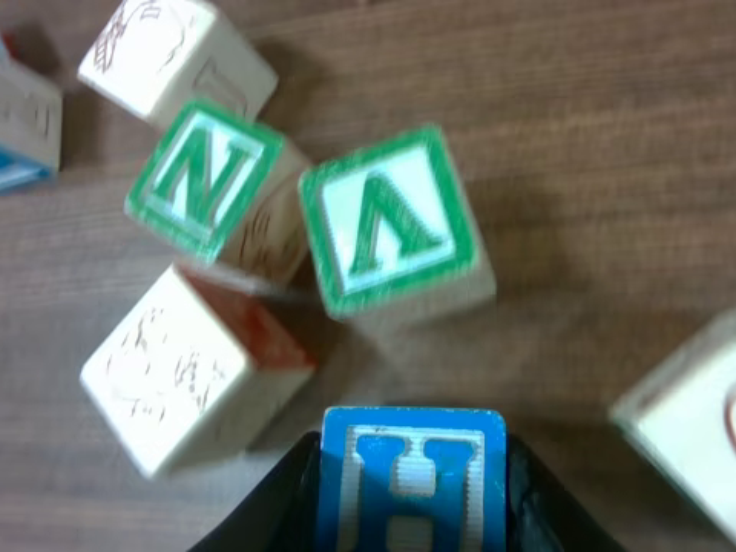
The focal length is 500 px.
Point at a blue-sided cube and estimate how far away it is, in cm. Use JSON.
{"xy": [411, 488], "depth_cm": 8.1}
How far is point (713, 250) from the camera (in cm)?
10.4
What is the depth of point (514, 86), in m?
0.124
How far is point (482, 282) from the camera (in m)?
0.099
